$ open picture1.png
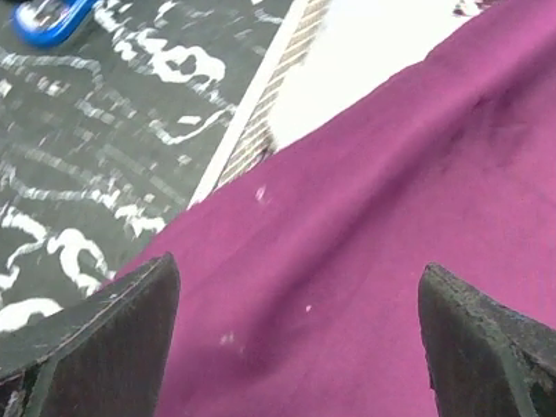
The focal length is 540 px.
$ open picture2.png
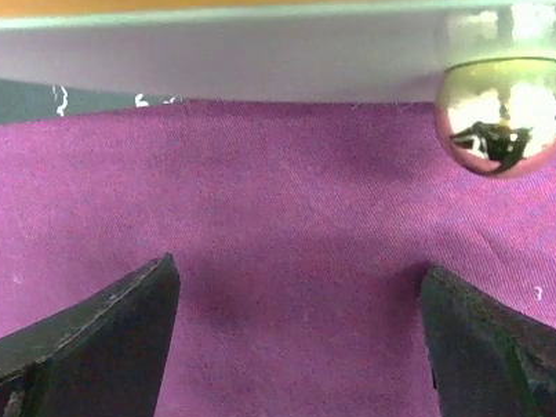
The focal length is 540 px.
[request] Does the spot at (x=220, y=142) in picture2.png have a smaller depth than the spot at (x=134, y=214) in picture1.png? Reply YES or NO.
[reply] YES.
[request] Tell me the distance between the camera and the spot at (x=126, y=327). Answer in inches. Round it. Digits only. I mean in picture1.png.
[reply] 4
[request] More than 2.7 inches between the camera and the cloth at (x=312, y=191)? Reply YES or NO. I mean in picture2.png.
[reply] YES.
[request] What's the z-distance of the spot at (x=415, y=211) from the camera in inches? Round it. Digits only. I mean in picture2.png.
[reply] 6
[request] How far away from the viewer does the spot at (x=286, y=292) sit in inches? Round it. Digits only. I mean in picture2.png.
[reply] 6
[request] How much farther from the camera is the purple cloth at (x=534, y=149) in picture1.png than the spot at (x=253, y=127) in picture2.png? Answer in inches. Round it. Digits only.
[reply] 4
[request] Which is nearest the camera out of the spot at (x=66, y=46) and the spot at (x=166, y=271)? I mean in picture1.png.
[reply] spot at (x=166, y=271)
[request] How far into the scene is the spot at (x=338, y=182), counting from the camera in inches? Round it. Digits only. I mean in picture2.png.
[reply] 6
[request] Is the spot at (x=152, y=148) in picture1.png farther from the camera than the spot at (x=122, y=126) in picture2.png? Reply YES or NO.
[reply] YES.
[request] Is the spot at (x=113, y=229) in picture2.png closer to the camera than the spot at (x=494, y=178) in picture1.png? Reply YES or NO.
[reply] YES.
